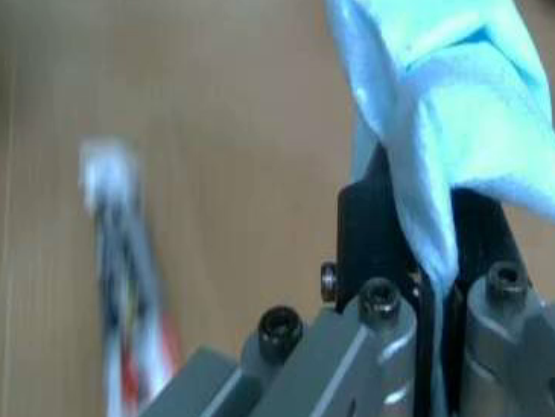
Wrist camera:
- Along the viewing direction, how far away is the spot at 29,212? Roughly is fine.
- Around 47 centimetres
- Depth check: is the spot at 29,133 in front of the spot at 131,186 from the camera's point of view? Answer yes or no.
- No
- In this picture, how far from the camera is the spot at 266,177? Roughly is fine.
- Around 48 centimetres
